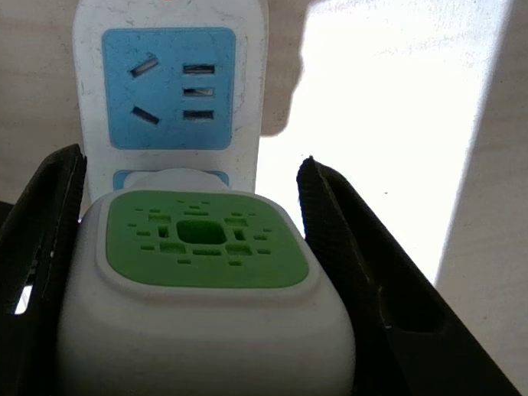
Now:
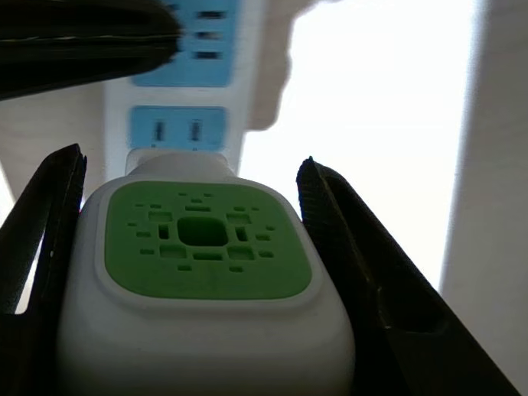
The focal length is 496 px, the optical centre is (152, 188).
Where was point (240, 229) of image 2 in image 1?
on the gripper
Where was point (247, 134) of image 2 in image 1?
hidden
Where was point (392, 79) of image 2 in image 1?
[387, 195]
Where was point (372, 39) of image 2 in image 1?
[372, 160]
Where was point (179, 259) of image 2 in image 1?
on the gripper
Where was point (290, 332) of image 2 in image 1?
on the gripper
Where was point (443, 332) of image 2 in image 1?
on the gripper
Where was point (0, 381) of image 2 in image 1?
on the gripper
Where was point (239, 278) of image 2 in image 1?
on the gripper
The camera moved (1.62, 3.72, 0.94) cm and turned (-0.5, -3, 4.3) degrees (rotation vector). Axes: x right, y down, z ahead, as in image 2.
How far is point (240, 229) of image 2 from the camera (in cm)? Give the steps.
Match in image 1: it moves with the camera, so can't triangulate
Depth ~ 8.7 cm
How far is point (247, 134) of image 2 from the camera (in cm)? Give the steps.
Match in image 1: hidden, so can't triangulate
Depth ~ 21.4 cm
